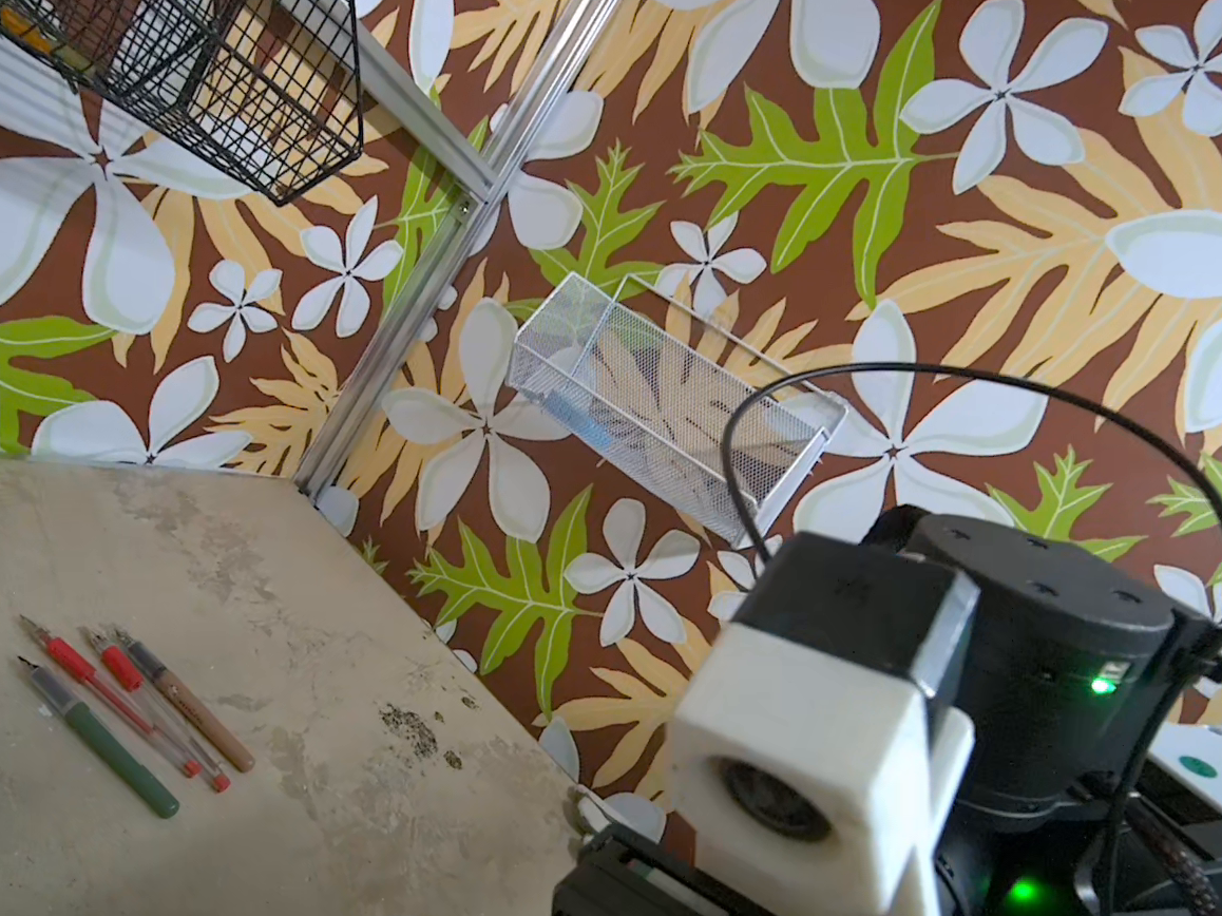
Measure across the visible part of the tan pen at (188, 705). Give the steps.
True size ≈ 12.6 cm
Edge pixels: (113, 629), (250, 768)
Apparent size = √((250 - 113)² + (768 - 629)²) = 195 px
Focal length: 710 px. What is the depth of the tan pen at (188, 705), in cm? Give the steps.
Distance = focal length · true size / apparent size = 710 · 12.6 / 195 = 45.9 cm
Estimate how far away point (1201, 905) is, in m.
0.179
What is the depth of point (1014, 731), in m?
0.168
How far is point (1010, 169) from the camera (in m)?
0.598
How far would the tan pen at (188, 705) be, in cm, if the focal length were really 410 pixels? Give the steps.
Distance = focal length · true size / apparent size = 410 · 12.6 / 195 = 26.5 cm
